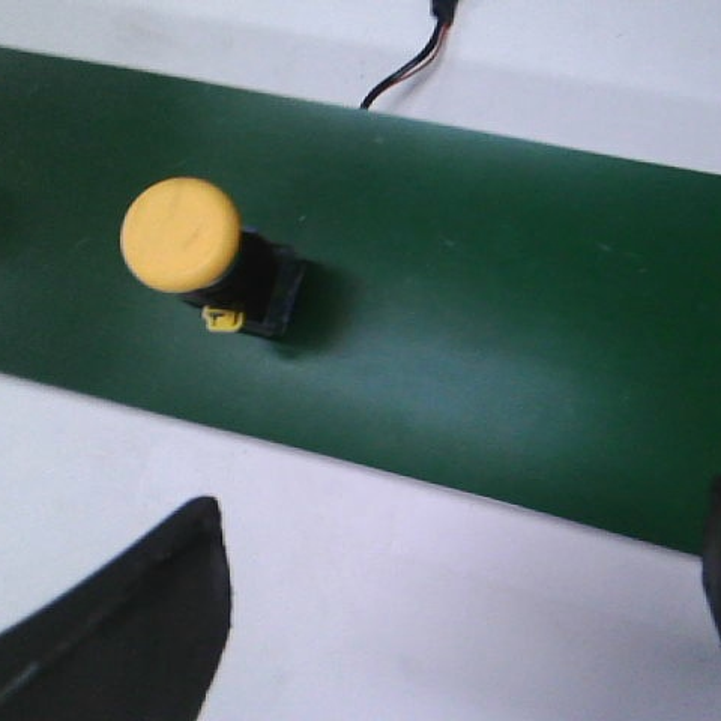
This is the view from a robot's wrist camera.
Compared with the jaws, the yellow button seen at (181, 226) is off to the left.
The forward distance from the fingertips along the approach axis to the yellow button seen at (181, 226) is 127 mm.
Looking through the wrist camera, the vertical separation between the gripper's forward line and the yellow button seen at (181, 226) is 25 mm up.
